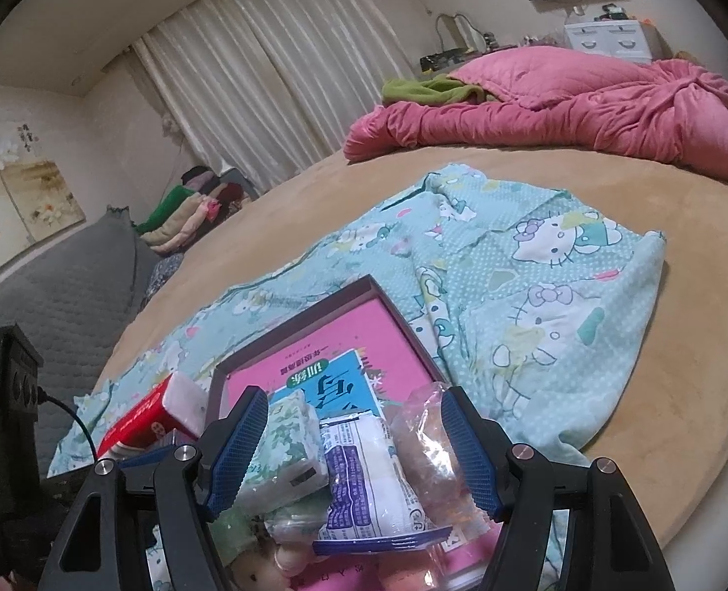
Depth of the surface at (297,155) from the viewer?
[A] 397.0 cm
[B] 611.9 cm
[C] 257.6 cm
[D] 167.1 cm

[C]

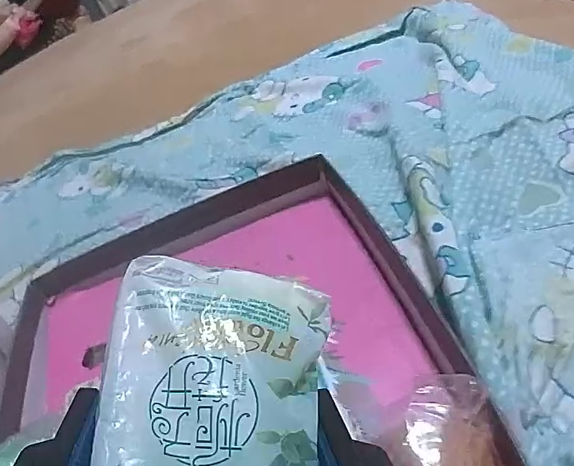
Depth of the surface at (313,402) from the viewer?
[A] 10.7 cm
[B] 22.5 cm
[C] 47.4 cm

[A]

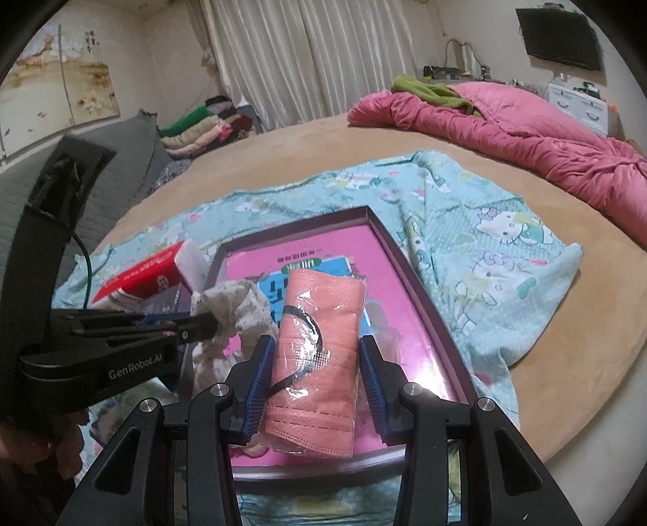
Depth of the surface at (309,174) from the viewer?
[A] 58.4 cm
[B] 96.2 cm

[A]

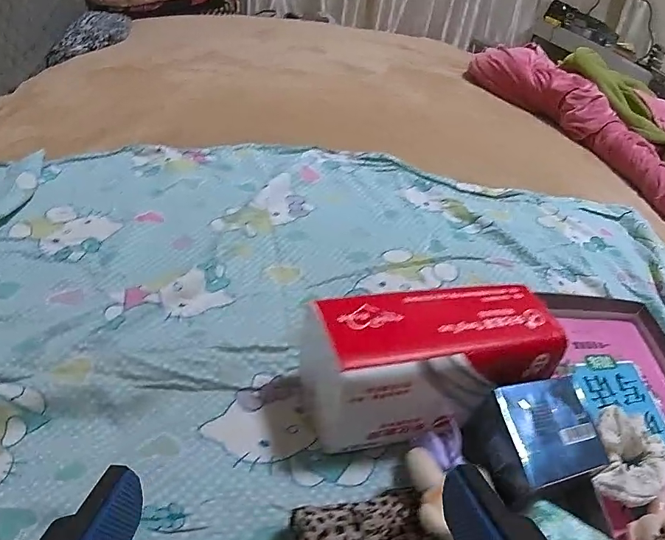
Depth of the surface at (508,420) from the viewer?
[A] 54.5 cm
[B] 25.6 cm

[B]

